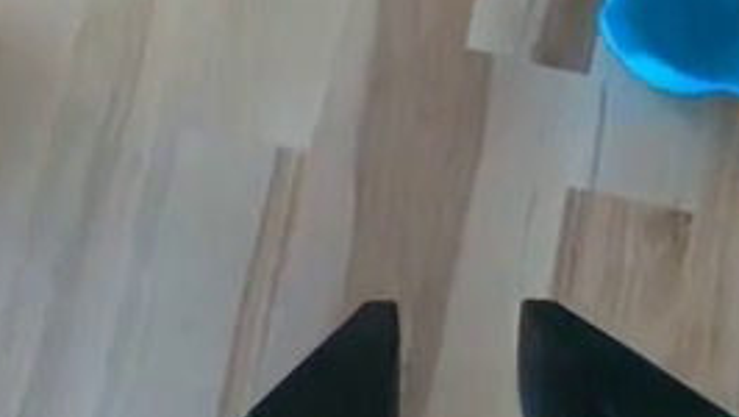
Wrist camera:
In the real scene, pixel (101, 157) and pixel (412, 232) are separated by 11 centimetres, point to point.
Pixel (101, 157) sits 31 centimetres from the camera.
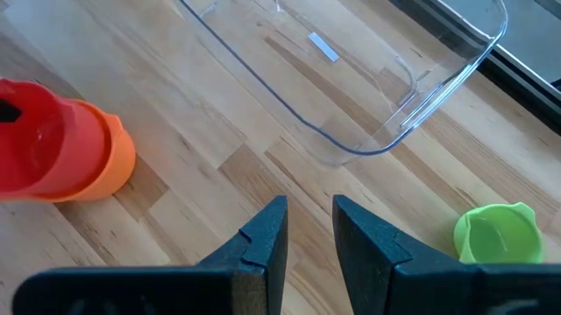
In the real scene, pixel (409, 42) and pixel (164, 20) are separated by 28 centimetres, point to point.
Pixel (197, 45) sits 31 centimetres from the camera.
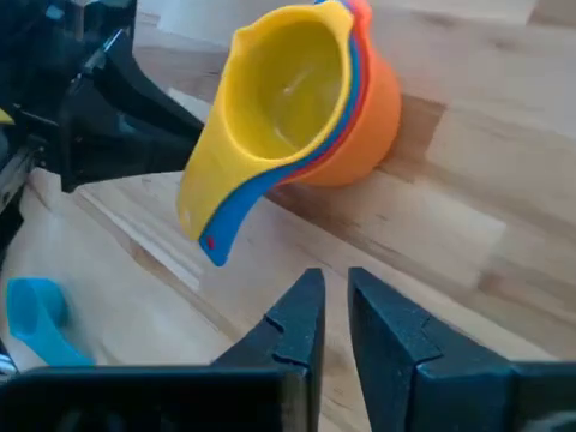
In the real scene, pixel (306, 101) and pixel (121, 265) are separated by 25 centimetres, point to point.
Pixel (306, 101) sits 19 centimetres from the camera.
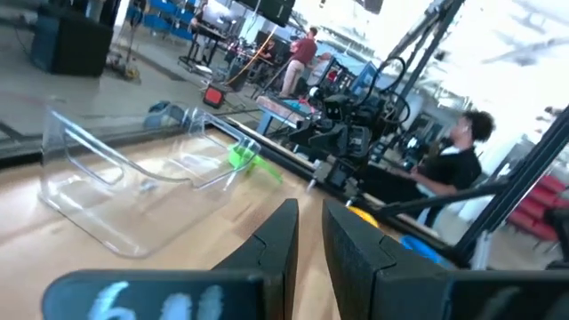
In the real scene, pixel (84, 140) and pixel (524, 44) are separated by 505 centimetres, point to point.
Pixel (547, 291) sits 4 centimetres from the camera.
